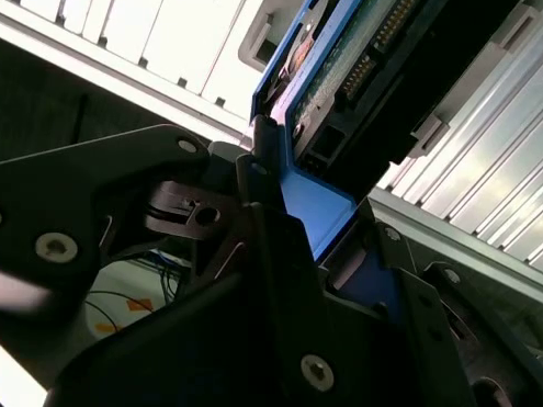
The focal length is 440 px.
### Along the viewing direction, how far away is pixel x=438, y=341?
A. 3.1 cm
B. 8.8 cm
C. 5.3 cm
B.

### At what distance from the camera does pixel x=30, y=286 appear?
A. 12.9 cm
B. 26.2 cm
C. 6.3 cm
C.

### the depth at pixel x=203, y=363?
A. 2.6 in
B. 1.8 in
A.

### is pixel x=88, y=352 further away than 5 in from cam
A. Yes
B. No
B.

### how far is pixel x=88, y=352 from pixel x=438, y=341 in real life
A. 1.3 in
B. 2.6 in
B.

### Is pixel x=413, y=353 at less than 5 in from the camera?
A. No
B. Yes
B.

